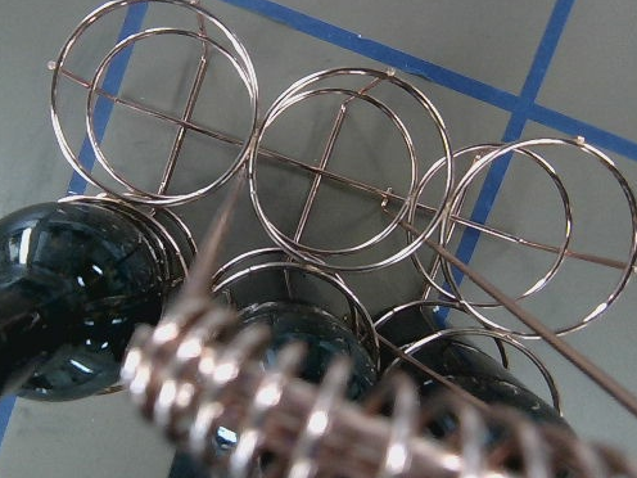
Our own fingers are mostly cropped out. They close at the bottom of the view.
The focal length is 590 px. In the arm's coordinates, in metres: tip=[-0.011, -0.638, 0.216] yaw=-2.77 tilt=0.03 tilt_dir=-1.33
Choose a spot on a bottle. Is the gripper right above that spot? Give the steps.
Bottle: at (54, 287)
Spot straight below the gripper: (306, 460)
Error right in the picture ~ -0.076 m
Error up in the picture ~ 0.045 m
Picture right, in the arm's axes = (cos(yaw), sin(yaw)) = (cos(-2.77), sin(-2.77)) = (-0.932, -0.363)
Picture up, in the arm's axes = (-sin(yaw), cos(yaw)) = (0.363, -0.932)
Move = error right * picture right + error up * picture up = -0.076 * (-0.932, -0.363) + 0.045 * (0.363, -0.932) = (0.087, -0.014) m
Goal = tip + move = (-0.011, -0.638) + (0.087, -0.014) = (0.076, -0.652) m
Distance to move = sqrt(0.087**2 + (-0.014)**2) = 0.088 m
Lined up (within 0.02 m)? 0.088 >= 0.02, so no
